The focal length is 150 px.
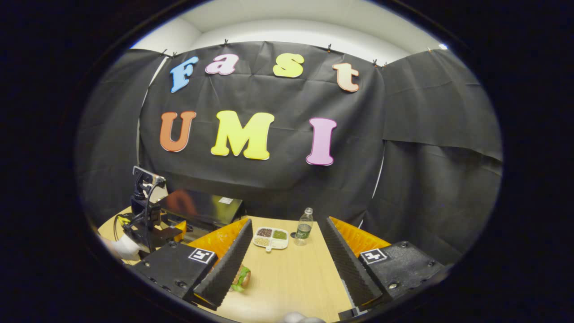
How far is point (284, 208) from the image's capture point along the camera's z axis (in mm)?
840

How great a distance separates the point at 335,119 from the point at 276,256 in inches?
33.96

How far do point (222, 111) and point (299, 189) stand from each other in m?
0.701

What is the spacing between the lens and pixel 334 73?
0.725 m

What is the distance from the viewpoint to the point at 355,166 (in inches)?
32.73

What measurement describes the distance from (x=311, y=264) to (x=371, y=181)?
27.06 inches

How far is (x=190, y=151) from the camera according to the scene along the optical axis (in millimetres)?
728

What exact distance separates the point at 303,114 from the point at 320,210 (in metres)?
0.680

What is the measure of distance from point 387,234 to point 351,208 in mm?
345

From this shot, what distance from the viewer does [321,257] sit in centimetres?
50.2

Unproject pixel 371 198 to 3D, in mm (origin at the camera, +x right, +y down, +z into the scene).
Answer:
(582, 267, 850)

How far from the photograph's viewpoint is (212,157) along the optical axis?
0.752 m

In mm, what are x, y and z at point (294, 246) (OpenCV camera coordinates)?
(32, 444, 580)

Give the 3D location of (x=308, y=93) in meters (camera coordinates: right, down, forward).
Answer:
(0.123, -0.479, 0.752)

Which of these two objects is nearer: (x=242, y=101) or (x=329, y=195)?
(x=242, y=101)

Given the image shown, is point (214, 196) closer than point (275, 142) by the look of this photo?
Yes

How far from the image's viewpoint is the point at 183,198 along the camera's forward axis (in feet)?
1.630

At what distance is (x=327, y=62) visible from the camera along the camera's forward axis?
0.717 metres

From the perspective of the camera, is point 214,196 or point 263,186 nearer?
point 214,196

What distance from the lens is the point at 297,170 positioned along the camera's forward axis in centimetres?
80.4

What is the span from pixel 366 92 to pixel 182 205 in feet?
4.058
